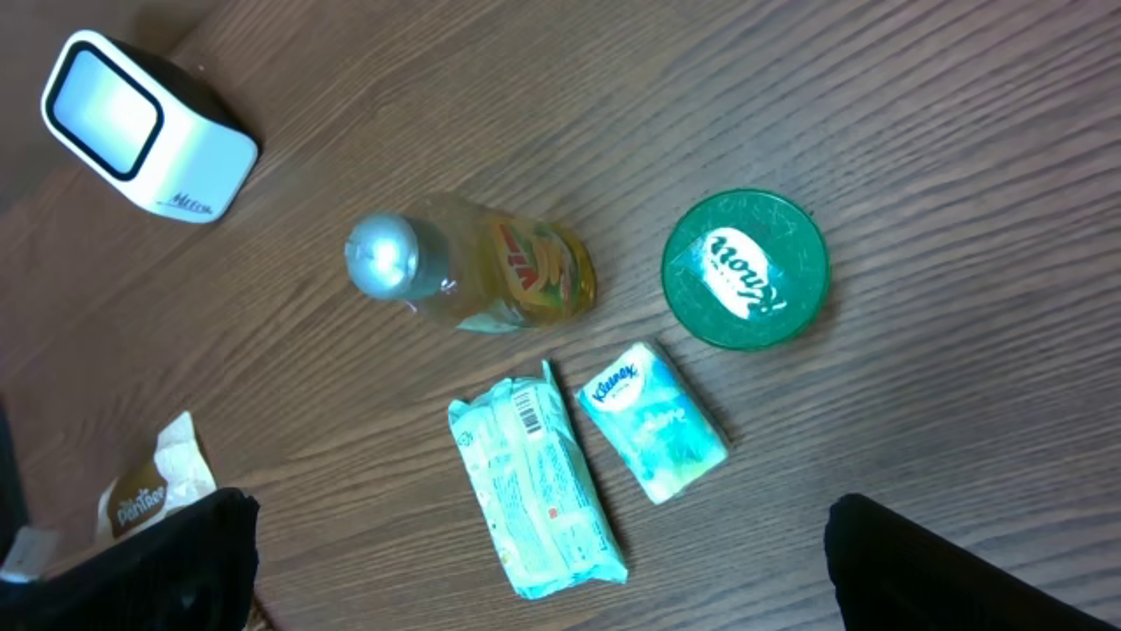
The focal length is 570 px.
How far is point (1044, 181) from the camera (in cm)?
25.1
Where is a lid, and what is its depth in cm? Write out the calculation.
Location: (745, 256)
Opposite edges: (662, 269), (829, 269)
Span in the image = 829 - 662 = 167 px
Physical span ≈ 6.3 cm
Depth = focal length * physical span / span in the image = 570 * 6.3 / 167 = 21.5 cm
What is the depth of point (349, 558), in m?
0.42
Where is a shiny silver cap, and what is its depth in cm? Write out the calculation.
Location: (394, 246)
Opposite edges: (345, 256), (445, 256)
Span in the image = 445 - 345 = 100 px
Physical span ≈ 3.5 cm
Depth = focal length * physical span / span in the image = 570 * 3.5 / 100 = 19.9 cm
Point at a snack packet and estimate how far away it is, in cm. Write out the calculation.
Location: (512, 430)
Opposite edges: (495, 385), (570, 584)
Span in the image = sqrt((570 - 495)^2 + (584 - 385)^2) = 213 px
Physical span ≈ 12.2 cm
Depth = focal length * physical span / span in the image = 570 * 12.2 / 213 = 32.6 cm
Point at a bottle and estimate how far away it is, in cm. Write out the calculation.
Location: (487, 270)
Opposite edges: (453, 325), (490, 209)
Span in the image = sqrt((490 - 453)^2 + (325 - 209)^2) = 122 px
Physical span ≈ 5.2 cm
Depth = focal length * physical span / span in the image = 570 * 5.2 / 122 = 24.3 cm
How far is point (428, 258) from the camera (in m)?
0.20
